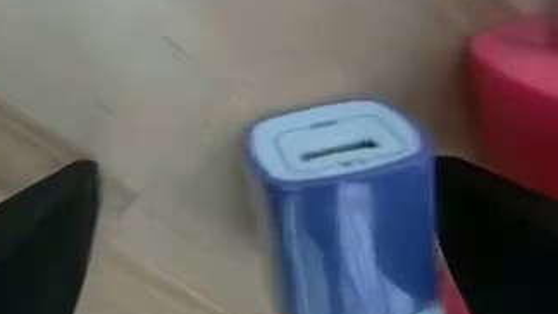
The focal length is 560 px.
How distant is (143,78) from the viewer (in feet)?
0.332

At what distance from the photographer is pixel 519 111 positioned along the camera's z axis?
0.097 m

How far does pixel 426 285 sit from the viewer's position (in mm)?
98

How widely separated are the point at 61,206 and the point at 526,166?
0.253 ft

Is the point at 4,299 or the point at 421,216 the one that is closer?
the point at 4,299

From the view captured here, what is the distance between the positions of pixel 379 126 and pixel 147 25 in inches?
1.75

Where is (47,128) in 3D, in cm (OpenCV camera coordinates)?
(-4.4, -0.5, 10.2)

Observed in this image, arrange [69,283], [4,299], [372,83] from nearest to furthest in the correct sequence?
1. [4,299]
2. [69,283]
3. [372,83]

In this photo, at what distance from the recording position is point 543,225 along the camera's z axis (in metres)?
0.081

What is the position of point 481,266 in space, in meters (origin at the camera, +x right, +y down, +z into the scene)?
(0.032, 0.017, 0.096)

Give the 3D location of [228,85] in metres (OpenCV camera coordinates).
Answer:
(-0.010, -0.014, 0.105)

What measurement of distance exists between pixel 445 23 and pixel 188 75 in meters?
0.050

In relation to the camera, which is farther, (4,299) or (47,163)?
(47,163)

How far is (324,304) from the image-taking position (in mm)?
95

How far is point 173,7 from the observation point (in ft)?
0.317

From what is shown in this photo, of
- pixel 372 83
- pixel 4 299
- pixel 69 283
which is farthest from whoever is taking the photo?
pixel 372 83

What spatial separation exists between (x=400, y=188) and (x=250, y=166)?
26 millimetres

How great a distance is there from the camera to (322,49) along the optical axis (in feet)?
0.347

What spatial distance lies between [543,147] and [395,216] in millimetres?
26

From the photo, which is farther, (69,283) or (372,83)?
(372,83)

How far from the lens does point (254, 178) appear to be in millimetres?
97

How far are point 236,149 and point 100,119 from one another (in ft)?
0.088

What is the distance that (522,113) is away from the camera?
0.096 metres
